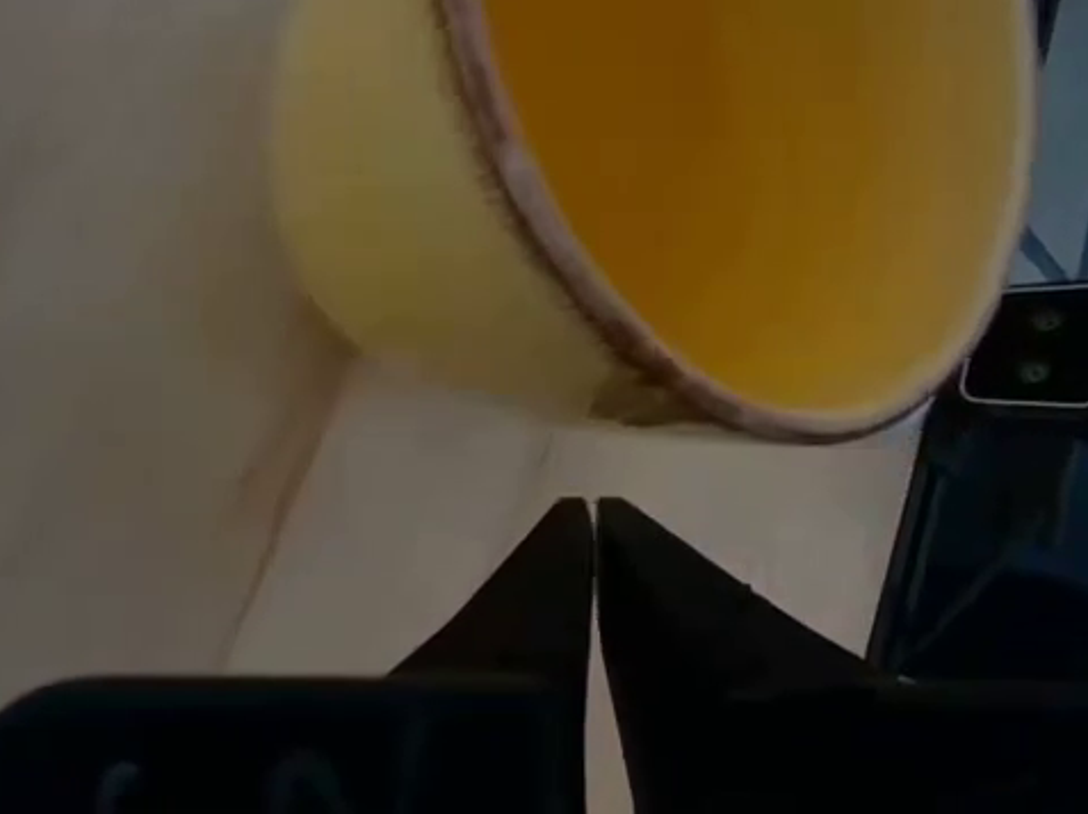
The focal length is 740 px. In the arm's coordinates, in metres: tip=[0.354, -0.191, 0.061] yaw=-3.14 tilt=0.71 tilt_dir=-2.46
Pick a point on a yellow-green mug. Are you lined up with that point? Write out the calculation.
Yellow-green mug: pixel (651, 201)
Going straight down, the gripper lands at: (432, 516)
Error right in the picture ~ 0.018 m
Error up in the picture ~ 0.057 m
Picture right, in the arm's axes = (cos(yaw), sin(yaw)) = (cos(-3.14), sin(-3.14)) = (-1.000, -0.002)
Picture up, in the arm's axes = (-sin(yaw), cos(yaw)) = (0.002, -1.000)
Move = error right * picture right + error up * picture up = 0.018 * (-1.000, -0.002) + 0.057 * (0.002, -1.000) = (-0.018, -0.057) m
Target = tip + move = (0.354, -0.191) + (-0.018, -0.057) = (0.336, -0.248) m
Length of the move = sqrt((-0.018)**2 + (-0.057)**2) = 0.060 m
Lined up (within 0.02 m)? 0.060 >= 0.02, so no
